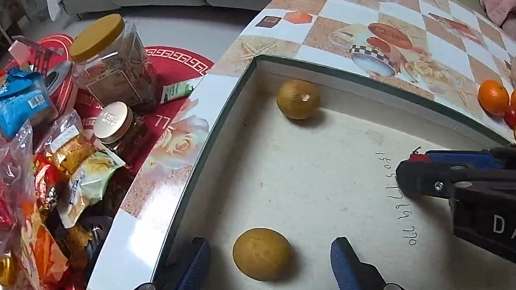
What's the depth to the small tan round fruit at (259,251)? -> 4.1 inches, roughly.
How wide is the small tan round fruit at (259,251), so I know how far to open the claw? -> My estimate is 1.0 inches.
